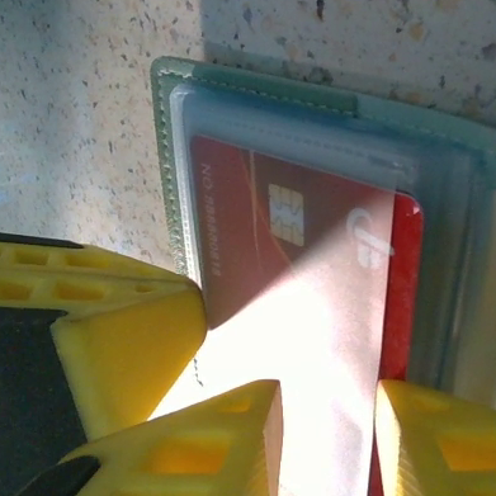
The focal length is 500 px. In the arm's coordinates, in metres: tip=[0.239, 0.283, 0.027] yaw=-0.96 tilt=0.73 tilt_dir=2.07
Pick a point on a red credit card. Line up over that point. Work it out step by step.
Red credit card: pixel (311, 251)
Spot straight below the gripper: (346, 390)
Error right in the picture ≈ -0.007 m
Error up in the picture ≈ 0.028 m
Picture right, in the arm's axes = (cos(yaw), sin(yaw)) = (cos(-0.96), sin(-0.96)) = (0.574, -0.819)
Picture up, in the arm's axes = (-sin(yaw), cos(yaw)) = (0.819, 0.574)
Move = error right × picture right + error up × picture up = -0.007 × (0.574, -0.819) + 0.028 × (0.819, 0.574) = (0.019, 0.022) m
Goal = tip + move = (0.239, 0.283) + (0.019, 0.022) = (0.258, 0.305) m
Distance to move = √(0.019² + 0.022²) = 0.029 m
Lined up before the move (within 0.02 m)? 0.029 ≥ 0.02, so no
